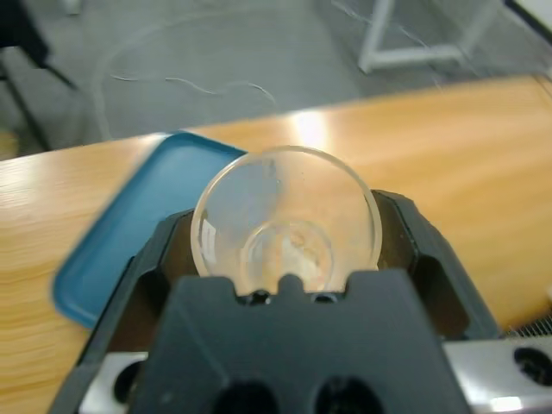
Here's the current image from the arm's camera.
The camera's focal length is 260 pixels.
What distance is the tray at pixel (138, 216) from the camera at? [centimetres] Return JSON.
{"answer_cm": 28.8}
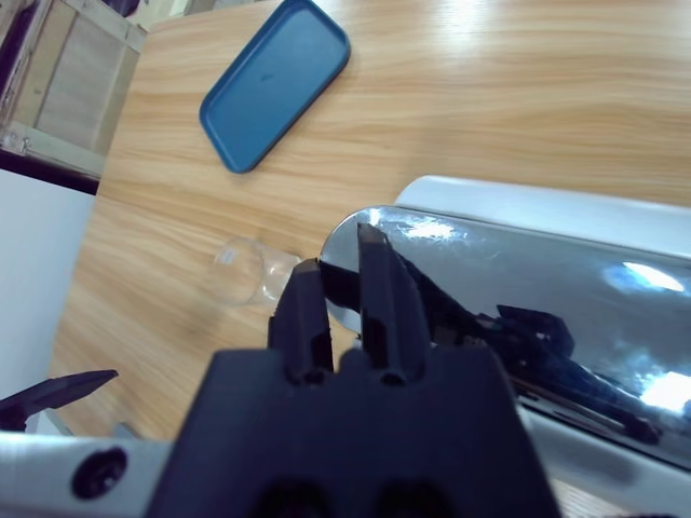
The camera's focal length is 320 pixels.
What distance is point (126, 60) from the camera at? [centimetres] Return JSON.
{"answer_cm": 103.4}
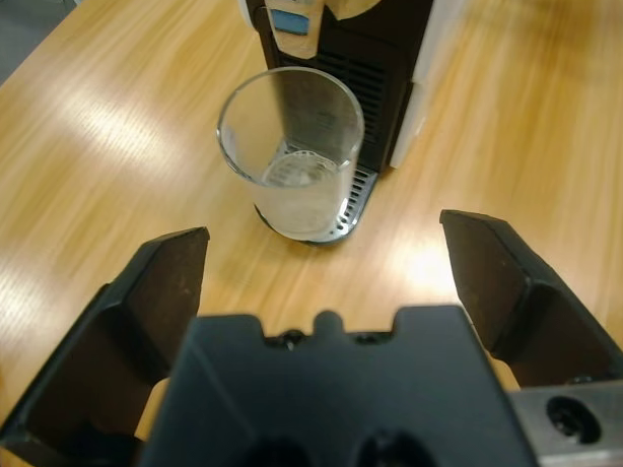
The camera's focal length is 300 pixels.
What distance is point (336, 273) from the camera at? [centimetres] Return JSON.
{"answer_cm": 23.5}
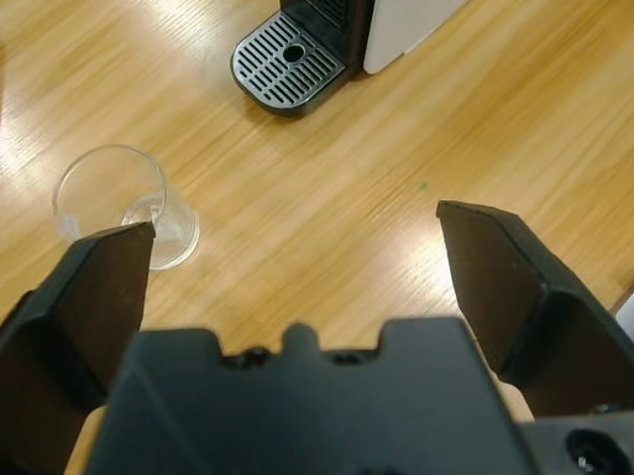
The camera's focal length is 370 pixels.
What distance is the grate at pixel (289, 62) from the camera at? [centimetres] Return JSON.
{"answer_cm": 31.8}
